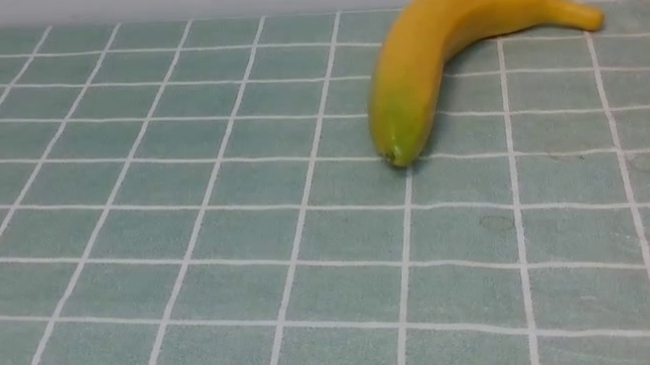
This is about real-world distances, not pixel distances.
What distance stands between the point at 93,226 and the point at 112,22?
212 mm

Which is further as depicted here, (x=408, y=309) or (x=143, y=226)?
(x=143, y=226)

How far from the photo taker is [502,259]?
0.364 m

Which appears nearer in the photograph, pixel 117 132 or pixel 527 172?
pixel 527 172

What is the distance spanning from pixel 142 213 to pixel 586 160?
0.203 metres

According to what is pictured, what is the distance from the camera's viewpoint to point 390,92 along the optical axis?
423 mm

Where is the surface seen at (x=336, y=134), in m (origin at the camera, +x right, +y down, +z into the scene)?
(0.006, -0.024, 0.448)

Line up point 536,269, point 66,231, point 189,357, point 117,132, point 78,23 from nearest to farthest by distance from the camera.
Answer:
point 189,357 → point 536,269 → point 66,231 → point 117,132 → point 78,23

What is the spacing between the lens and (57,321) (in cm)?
35.0

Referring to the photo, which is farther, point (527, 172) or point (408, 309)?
point (527, 172)

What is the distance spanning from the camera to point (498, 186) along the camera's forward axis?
0.404 meters

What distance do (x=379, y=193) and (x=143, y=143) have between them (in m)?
0.129

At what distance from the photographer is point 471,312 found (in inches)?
13.43

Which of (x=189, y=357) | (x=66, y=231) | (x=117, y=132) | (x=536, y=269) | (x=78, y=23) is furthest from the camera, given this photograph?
(x=78, y=23)

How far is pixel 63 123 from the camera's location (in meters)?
0.474

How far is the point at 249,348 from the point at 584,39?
0.915 feet

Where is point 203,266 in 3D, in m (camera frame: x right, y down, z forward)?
(-0.051, 0.035, 0.372)

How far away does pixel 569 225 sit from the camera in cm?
37.9

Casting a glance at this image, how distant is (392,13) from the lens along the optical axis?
1.797 feet

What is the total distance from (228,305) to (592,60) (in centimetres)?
24.8

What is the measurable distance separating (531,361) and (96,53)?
1.094ft

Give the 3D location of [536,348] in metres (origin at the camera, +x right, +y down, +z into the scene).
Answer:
(0.075, 0.060, 0.324)

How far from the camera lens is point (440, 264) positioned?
365mm
